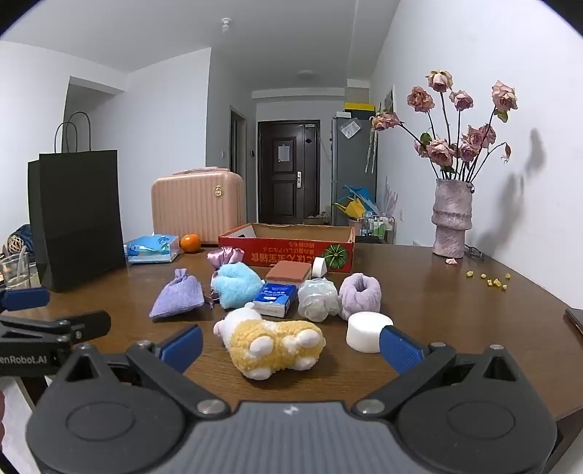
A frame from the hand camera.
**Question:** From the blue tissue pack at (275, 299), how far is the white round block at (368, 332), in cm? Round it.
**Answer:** I get 16 centimetres.

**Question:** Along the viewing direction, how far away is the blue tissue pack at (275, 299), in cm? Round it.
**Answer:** Maybe 41 centimetres.

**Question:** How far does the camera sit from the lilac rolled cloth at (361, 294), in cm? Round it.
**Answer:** Maybe 37 centimetres.

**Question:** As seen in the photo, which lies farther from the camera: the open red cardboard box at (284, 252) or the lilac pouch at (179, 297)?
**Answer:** It would be the open red cardboard box.

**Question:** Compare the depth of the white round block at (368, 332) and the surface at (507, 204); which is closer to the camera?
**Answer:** The white round block at (368, 332).

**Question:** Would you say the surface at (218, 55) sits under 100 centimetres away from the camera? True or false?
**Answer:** false

